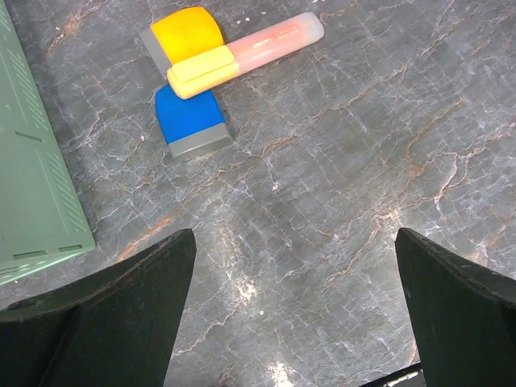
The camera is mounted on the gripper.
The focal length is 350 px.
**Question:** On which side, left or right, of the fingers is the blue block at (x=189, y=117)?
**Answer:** left

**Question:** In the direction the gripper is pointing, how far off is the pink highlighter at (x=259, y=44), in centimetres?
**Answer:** approximately 16 cm

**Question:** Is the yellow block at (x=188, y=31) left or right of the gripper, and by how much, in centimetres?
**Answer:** 8 cm to the left

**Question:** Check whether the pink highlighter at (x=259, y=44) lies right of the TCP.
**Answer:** no

